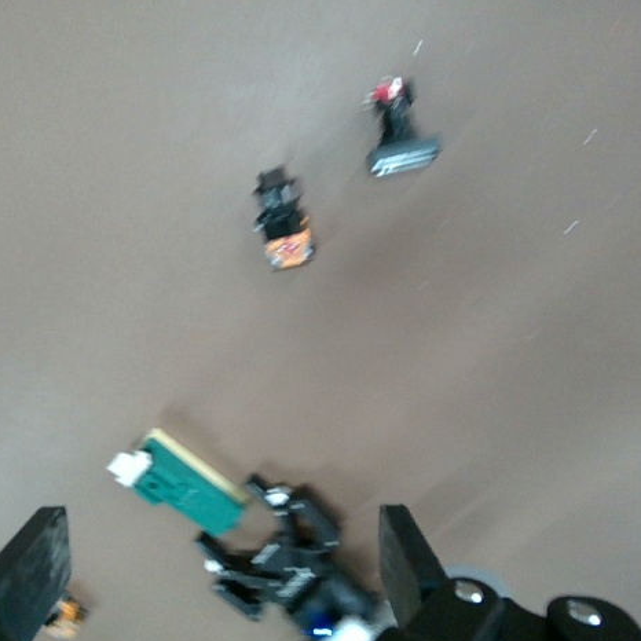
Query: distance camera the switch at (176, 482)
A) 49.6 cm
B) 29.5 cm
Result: A
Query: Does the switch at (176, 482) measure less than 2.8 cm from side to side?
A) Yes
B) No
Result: B
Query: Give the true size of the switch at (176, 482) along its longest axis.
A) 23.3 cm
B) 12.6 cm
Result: B
